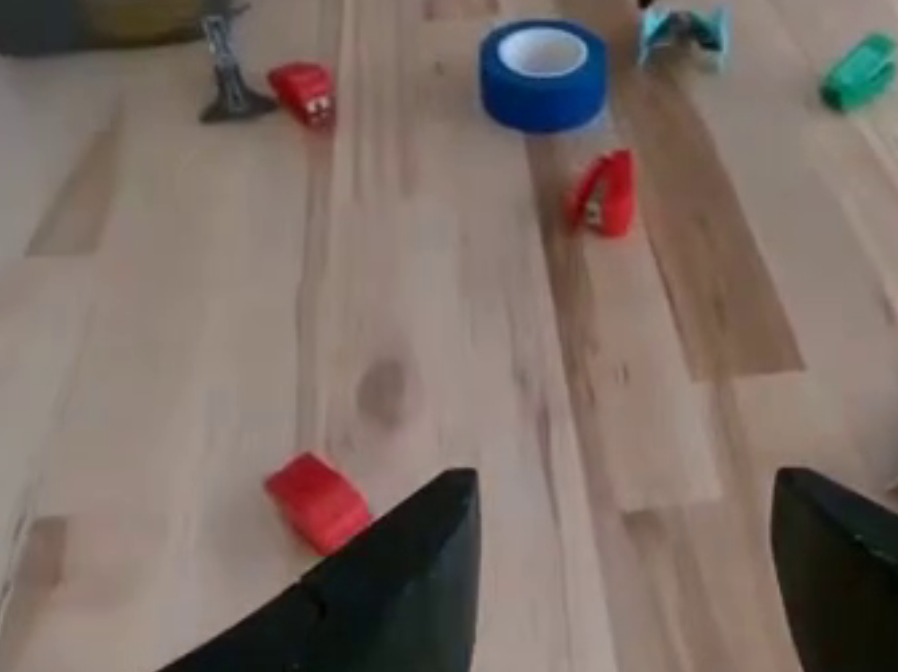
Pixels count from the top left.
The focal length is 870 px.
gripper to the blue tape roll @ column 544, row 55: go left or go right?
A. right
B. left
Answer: B
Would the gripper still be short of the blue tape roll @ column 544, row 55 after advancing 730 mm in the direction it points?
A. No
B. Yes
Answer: A
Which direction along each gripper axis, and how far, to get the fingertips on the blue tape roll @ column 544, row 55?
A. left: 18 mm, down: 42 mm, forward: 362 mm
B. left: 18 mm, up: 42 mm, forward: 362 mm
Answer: B
